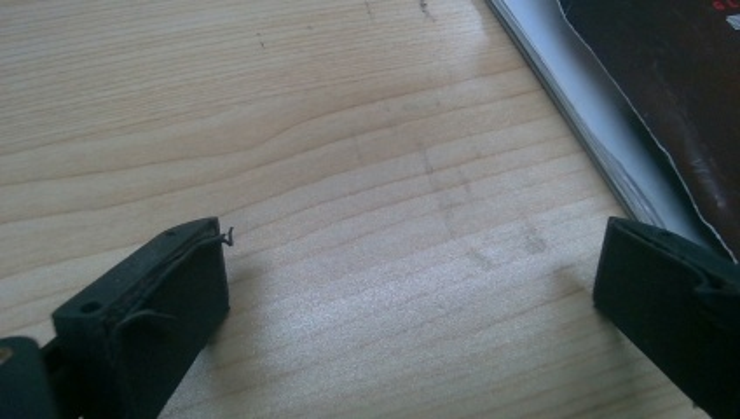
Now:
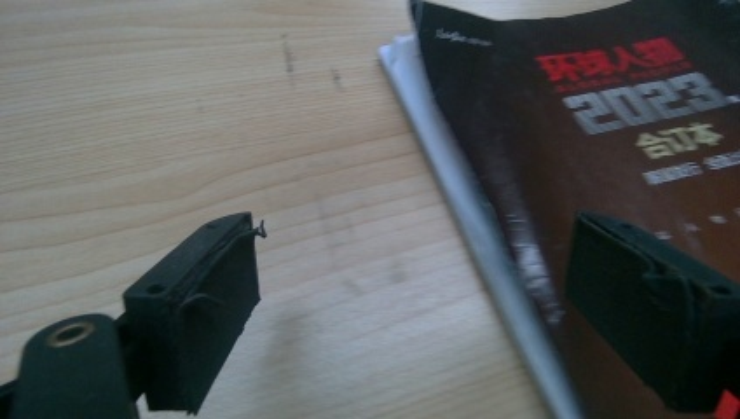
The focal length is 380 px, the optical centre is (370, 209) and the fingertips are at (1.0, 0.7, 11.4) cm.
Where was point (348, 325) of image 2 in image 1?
[478, 308]
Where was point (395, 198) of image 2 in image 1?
[518, 146]
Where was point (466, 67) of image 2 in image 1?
out of view
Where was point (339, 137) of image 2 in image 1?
[436, 73]
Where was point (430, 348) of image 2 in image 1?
[590, 337]
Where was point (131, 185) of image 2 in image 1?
[189, 135]
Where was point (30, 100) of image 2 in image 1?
[62, 39]
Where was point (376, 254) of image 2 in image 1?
[502, 216]
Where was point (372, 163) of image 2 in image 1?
[483, 104]
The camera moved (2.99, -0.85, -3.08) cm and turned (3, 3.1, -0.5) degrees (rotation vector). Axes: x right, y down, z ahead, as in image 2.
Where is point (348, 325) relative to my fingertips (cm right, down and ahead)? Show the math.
In image 1: (478, 308)
Lens distortion: small
Corrected for the turn = (478, 308) rotated by (-3, -3.1, 0.5) degrees = (457, 329)
Disparity in x = 457 − 348 = 109 px
Pixels from centre = 457 − 370 = 87 px
Depth = (focal length × move right − pixels from centre × move ahead) ÷ disparity = (380 × 2.99 − 87 × (-3.08)) ÷ 109 = (1136.2 − (-267.96)) ÷ 109 = 1404.16 ÷ 109 = 12.9 cm
Right of the camera = (x − centre x) × depth ÷ focal length = (348 − 370) × 12.9 ÷ 380 = -0.7 cm
Down from the camera = (y − centre y) × depth ÷ focal length = (325 − 209) × 12.9 ÷ 380 = 3.9 cm
Offset = (right, down, depth) − fingertips = (-0.7, 3.9, 12.9) − (1.0, 0.7, 11.4) = (-1.7, 3.2, 1.5) cm
If I closed now, would that point be between the fingertips? no
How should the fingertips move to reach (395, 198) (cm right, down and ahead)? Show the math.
In image 1: (518, 146)
Lens distortion: small
Corrected for the turn = (518, 146) rotated by (-3, -3.1, 0.5) degrees = (494, 168)
Disparity in x = 494 − 395 = 99 px
Pixels from centre = 494 − 370 = 124 px
Depth = (focal length × move right − pixels from centre × move ahead) ÷ disparity = (380 × 2.99 − 124 × (-3.08)) ÷ 99 = (1136.2 − (-381.92)) ÷ 99 = 1518.12 ÷ 99 = 15.3 cm
Right of the camera = (x − centre x) × depth ÷ focal length = (395 − 370) × 15.3 ÷ 380 = 1.0 cm
Down from the camera = (y − centre y) × depth ÷ focal length = (198 − 209) × 15.3 ÷ 380 = -0.4 cm
Offset = (right, down, depth) − fingertips = (1.0, -0.4, 15.3) − (1.0, 0.7, 11.4) = (0.0, -1.1, 3.9) cm
If I closed now, would that point be between the fingertips? no
